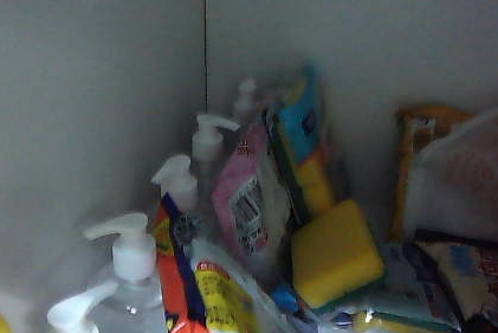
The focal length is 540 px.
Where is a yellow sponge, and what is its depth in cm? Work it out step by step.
Location: (335, 254)
Endpoints: (294, 273), (370, 235)
Size in the image = sqrt((370 - 294)**2 + (273 - 235)**2) = 85 px
True size ~ 7.0 cm
Depth = focal length * true size / size in the image = 540 * 7.0 / 85 = 44.5 cm
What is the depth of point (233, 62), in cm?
59.1
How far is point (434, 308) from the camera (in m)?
0.417
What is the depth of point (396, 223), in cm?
53.7
